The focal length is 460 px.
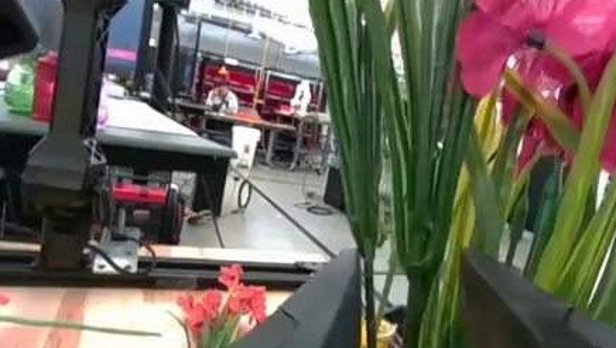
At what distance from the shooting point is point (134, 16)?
0.941 metres

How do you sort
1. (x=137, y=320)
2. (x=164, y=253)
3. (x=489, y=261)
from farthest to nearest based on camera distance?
(x=164, y=253), (x=137, y=320), (x=489, y=261)

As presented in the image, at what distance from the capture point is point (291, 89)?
16.121 ft

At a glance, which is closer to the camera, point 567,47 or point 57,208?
point 567,47

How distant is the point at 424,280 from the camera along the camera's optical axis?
109 mm

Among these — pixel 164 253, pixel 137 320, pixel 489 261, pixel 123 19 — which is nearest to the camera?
pixel 489 261

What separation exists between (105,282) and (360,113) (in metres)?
0.600

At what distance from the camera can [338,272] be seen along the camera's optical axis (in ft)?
0.295

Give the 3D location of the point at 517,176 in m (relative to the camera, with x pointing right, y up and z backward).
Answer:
(0.054, 0.000, -0.112)

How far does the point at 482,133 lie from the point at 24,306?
57.8cm

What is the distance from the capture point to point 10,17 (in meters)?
0.238

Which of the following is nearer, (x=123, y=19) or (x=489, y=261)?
(x=489, y=261)

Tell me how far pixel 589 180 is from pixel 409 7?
60mm

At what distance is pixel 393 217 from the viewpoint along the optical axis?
0.362ft

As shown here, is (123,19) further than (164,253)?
Yes

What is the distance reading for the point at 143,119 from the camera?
122.4 cm

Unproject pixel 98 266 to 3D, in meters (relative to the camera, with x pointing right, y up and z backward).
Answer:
(-0.268, -0.121, -0.630)

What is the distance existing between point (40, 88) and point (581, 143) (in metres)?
1.016

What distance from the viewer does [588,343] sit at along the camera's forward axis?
0.059 meters

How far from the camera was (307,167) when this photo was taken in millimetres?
5221

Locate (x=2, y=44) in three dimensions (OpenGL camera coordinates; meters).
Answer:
(-0.145, 0.061, -0.243)

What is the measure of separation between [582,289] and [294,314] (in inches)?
3.15

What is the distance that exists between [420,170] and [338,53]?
3.3cm
